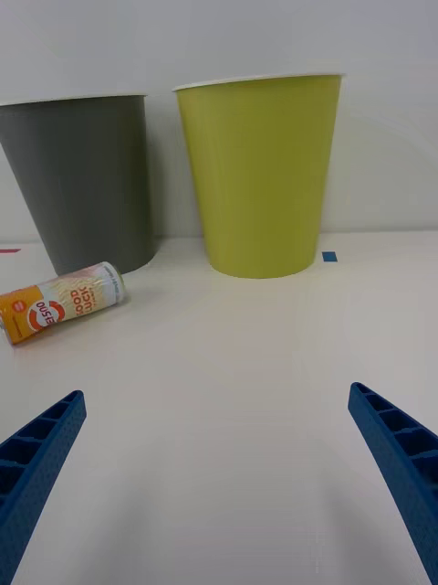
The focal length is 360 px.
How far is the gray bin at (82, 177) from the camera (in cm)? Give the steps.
Actual size ≈ 16.6 cm
Edge pixels: (22, 193), (149, 181)
Size in the image = √((149 − 22)² + (193 − 181)²) = 128 px
Distance = focal length × actual size ÷ size in the image = 360 × 16.6 ÷ 128 = 46.7 cm
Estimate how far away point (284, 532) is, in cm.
19.3
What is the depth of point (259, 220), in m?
0.429
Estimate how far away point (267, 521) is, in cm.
19.9
